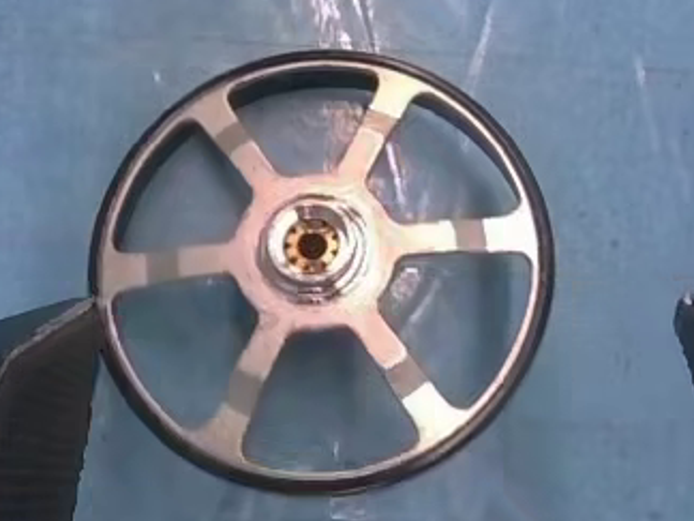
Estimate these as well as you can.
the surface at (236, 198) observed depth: 169 millimeters.
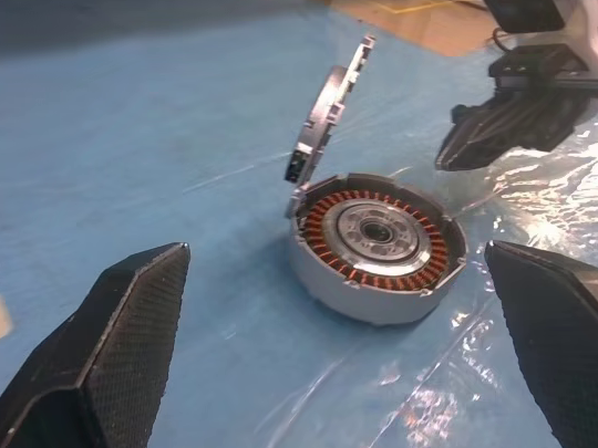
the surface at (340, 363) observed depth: 198 millimeters.
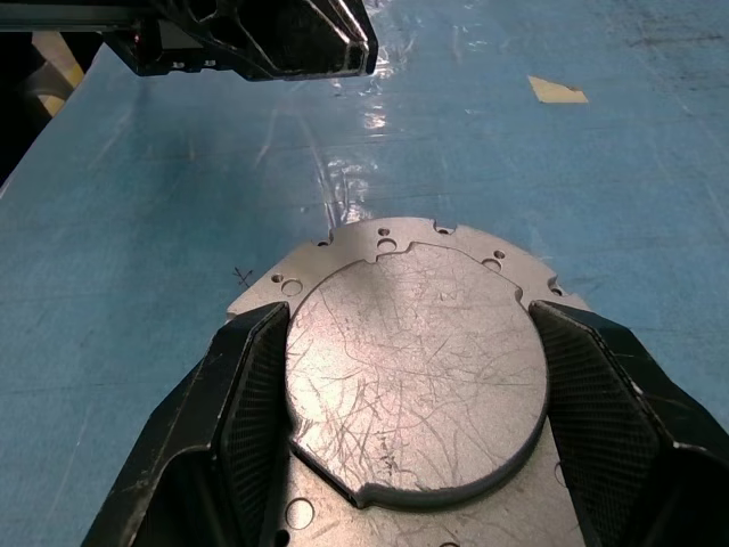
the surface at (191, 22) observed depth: 103 millimeters.
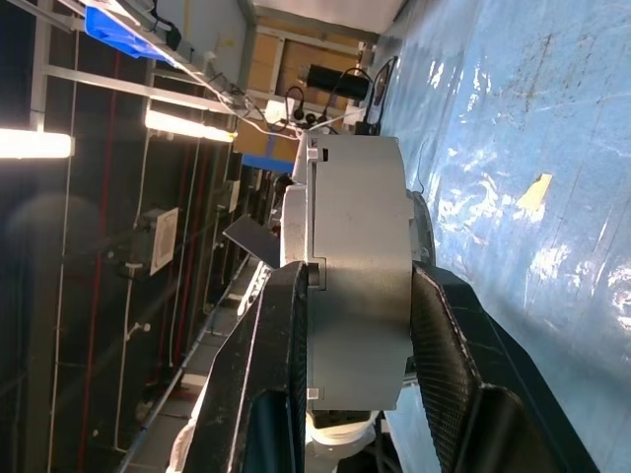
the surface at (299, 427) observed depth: 64 millimeters.
